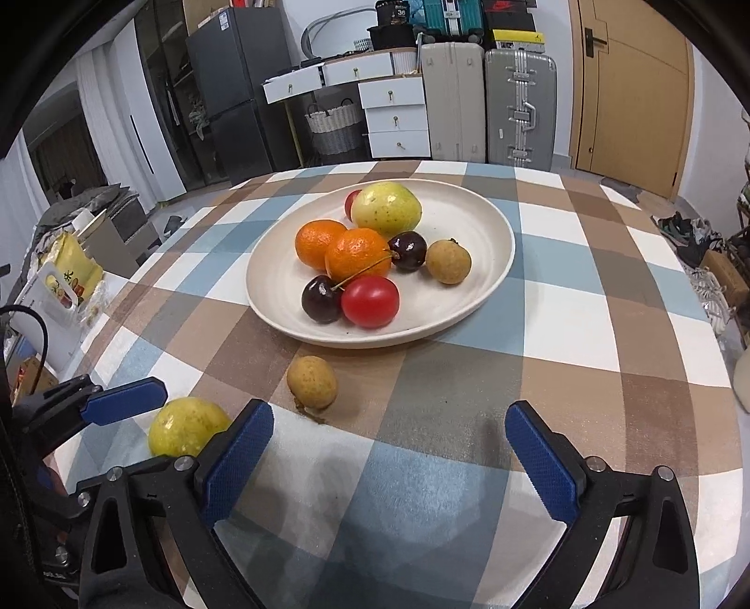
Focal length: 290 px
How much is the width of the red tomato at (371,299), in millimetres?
34

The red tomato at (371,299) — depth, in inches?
6.4

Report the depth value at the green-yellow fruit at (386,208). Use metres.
0.202

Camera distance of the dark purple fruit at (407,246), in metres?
0.198

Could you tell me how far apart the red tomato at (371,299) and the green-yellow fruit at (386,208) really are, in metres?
0.083

